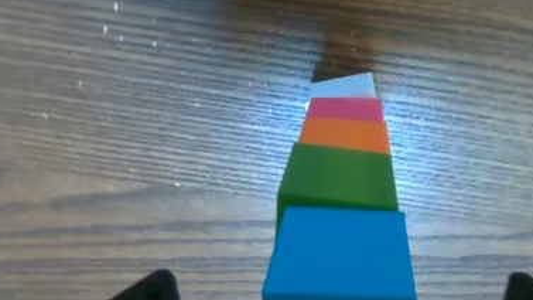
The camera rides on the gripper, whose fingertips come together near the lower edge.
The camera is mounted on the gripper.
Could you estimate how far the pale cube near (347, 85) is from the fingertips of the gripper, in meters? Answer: ~0.107 meters
